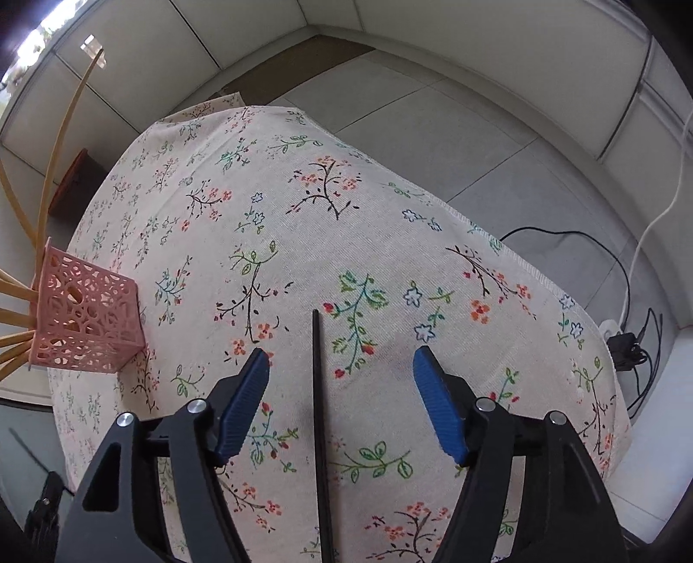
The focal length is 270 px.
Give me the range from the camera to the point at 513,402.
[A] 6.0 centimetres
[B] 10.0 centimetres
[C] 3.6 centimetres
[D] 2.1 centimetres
B
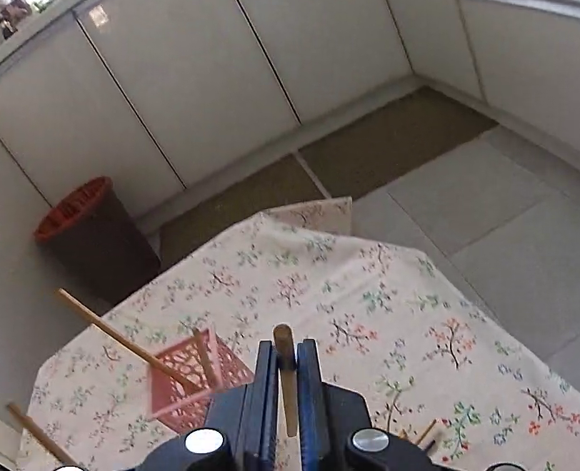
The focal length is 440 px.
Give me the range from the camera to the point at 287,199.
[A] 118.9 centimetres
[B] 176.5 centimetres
A
